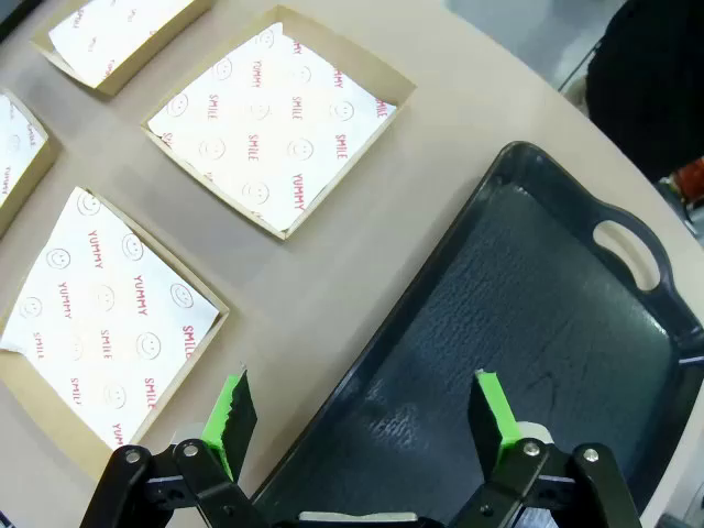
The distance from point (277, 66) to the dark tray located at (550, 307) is 27.1 centimetres.
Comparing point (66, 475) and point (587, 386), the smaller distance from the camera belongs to point (66, 475).
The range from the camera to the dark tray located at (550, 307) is 26.7 centimetres.
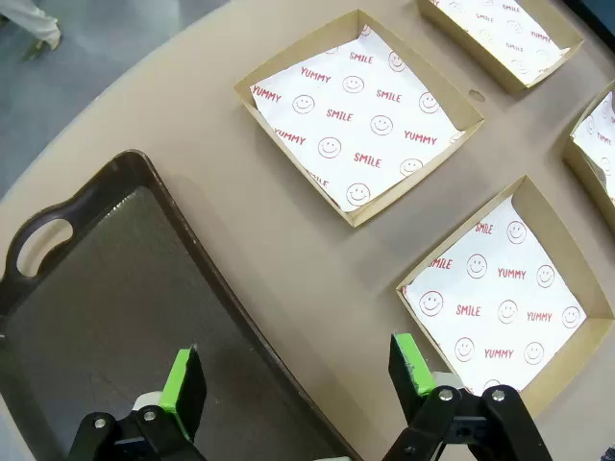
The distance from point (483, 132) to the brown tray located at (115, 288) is 33.2 centimetres.
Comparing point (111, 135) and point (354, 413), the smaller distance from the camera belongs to point (354, 413).
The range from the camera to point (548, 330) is 22.2 centimetres.
